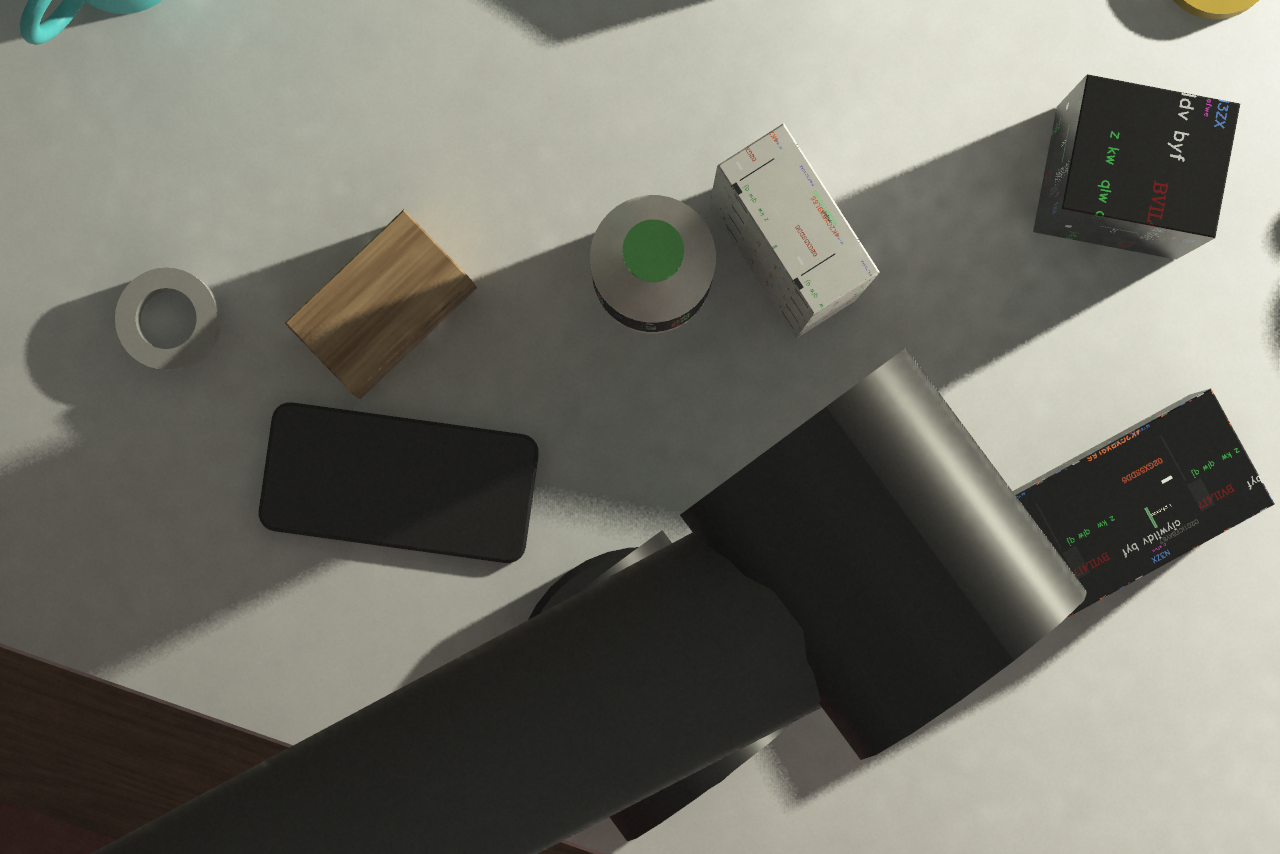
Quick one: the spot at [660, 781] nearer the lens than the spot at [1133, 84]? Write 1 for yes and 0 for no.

1

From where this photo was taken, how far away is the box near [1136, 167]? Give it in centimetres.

178 centimetres

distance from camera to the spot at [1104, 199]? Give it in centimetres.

178 centimetres

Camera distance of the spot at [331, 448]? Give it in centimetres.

190 centimetres

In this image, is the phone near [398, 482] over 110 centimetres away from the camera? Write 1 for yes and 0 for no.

1

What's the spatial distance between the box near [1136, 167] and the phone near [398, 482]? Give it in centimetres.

42 centimetres

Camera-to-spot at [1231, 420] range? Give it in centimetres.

191 centimetres

